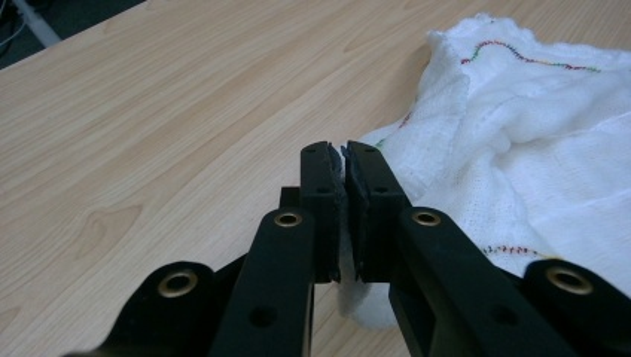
Which is nearer to us in this shot, the spot at pixel 578,246 or the spot at pixel 82,76? -> The spot at pixel 578,246 is in front.
How far back from the lens is the spot at pixel 146,57? -> Around 24.4 cm.
Could you work out the distance between the spot at pixel 58,281 and the spot at pixel 186,156? -> About 8.6 cm, straight-line.
What's the depth to the spot at pixel 320,127? -> I'd estimate 20.1 cm.
Is the spot at pixel 186,156 nearer than 10 cm to the camera or not? -> No
What distance is the spot at pixel 58,281 from the camera at? -> Maybe 15.3 cm.
does the camera sit more than 12 cm from the spot at pixel 365,109 -> Yes
